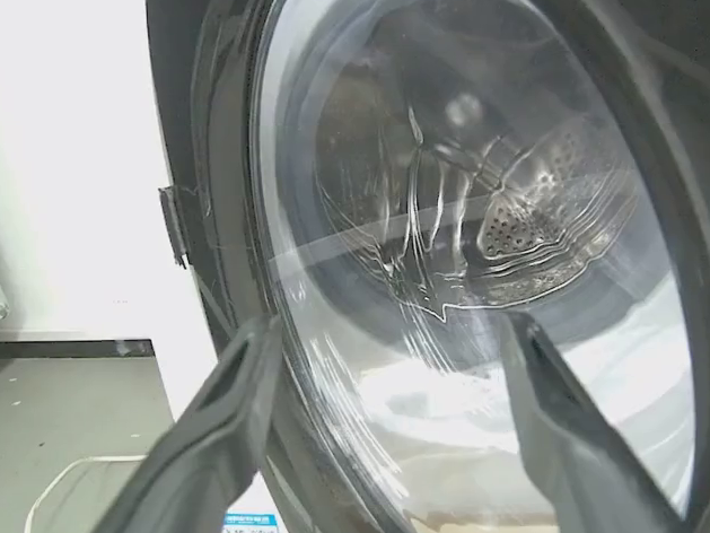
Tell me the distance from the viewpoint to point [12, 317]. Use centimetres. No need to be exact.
Roughly 122 centimetres.
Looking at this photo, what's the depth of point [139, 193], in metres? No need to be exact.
Roughly 0.44 metres.
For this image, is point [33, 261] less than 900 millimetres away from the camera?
No.
